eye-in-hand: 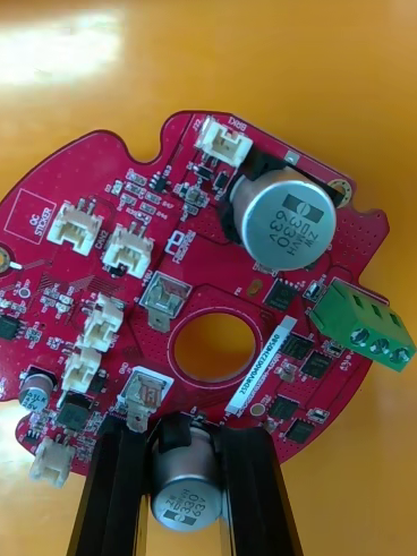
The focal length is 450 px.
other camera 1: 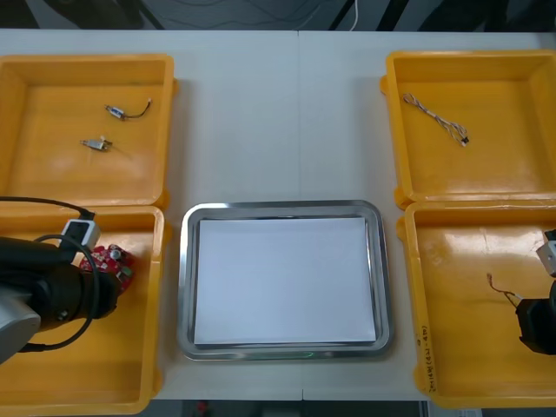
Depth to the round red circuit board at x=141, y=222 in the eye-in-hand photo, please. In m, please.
0.095
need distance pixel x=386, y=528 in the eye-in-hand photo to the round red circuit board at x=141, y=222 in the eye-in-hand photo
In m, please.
0.133
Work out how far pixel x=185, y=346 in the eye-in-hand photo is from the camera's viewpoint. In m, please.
0.111
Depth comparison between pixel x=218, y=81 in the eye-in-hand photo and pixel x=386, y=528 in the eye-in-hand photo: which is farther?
pixel x=386, y=528 in the eye-in-hand photo
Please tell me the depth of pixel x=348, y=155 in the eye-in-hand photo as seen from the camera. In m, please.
0.111
